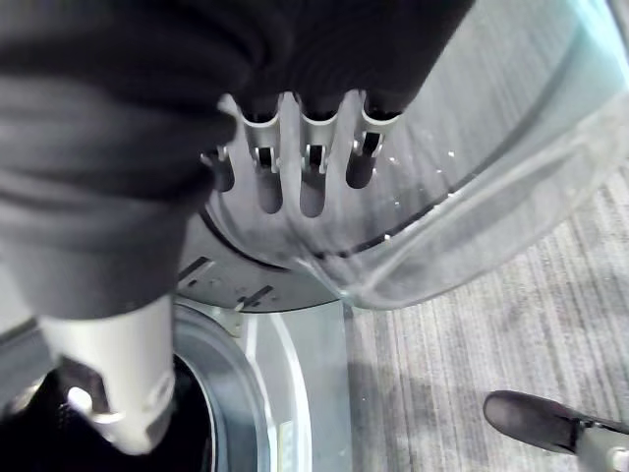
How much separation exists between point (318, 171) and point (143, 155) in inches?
4.87

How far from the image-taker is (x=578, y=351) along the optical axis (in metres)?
0.48

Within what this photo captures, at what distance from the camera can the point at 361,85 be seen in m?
0.09

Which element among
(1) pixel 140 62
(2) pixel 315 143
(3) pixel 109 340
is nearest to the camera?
(1) pixel 140 62

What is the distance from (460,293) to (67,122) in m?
0.65

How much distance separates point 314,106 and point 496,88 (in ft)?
0.55

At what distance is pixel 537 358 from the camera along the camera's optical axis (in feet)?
1.64

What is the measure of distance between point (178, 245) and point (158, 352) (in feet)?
0.10

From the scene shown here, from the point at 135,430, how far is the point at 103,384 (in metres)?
0.02

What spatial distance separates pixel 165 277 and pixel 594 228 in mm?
697

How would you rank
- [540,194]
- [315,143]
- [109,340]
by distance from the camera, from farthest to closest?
[540,194] → [315,143] → [109,340]

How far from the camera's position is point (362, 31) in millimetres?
68

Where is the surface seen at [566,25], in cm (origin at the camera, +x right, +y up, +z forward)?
(16.5, 14.6, 19.3)

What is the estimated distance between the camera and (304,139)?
14.6cm

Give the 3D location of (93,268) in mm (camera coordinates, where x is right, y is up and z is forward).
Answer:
(-43, -3, 62)

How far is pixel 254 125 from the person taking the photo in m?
0.14

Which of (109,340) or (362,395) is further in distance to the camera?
(362,395)

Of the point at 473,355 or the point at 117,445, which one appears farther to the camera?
the point at 473,355

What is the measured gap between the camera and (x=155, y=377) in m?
0.09

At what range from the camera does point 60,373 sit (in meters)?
0.08

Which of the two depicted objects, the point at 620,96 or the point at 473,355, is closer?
the point at 620,96

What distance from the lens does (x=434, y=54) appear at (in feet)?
0.27

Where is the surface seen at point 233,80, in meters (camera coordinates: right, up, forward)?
(-0.015, 0.034, 0.061)
